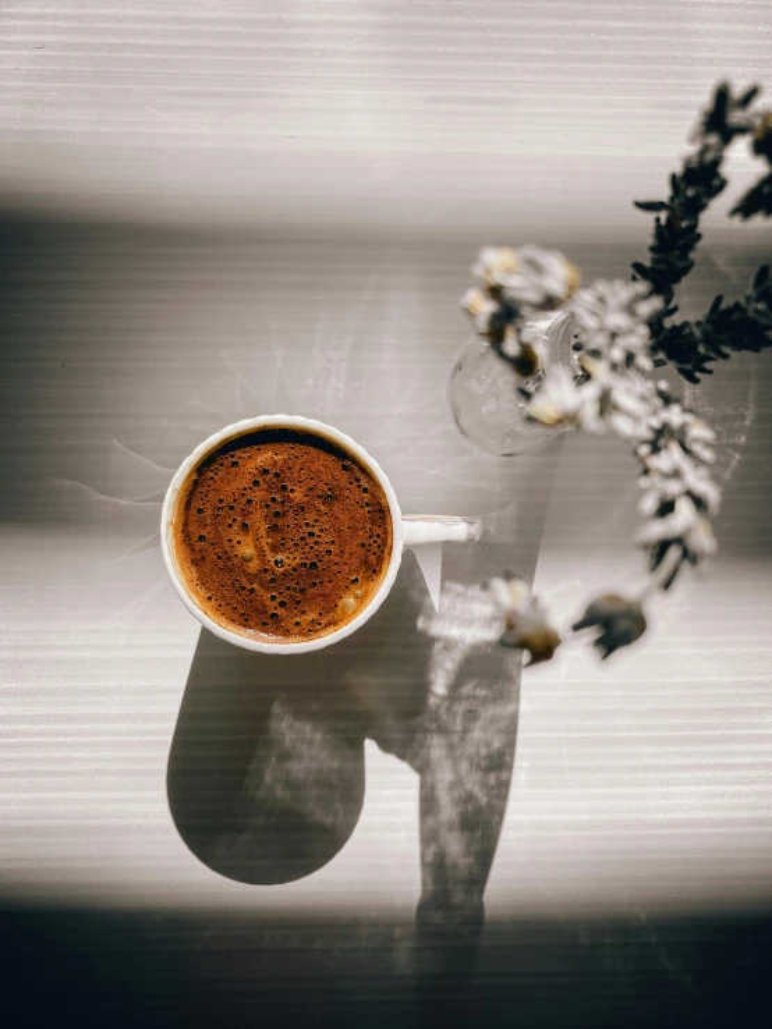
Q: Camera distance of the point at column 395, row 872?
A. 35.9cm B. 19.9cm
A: A
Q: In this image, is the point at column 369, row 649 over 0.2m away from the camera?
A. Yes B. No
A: A
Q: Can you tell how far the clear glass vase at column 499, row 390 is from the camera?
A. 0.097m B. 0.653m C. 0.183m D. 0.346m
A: D
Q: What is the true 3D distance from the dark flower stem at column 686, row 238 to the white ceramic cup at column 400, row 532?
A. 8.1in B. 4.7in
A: B
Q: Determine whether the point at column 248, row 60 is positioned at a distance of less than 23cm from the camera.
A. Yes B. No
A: B
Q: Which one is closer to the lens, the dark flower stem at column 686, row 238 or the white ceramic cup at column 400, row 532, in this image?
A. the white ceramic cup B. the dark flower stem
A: B
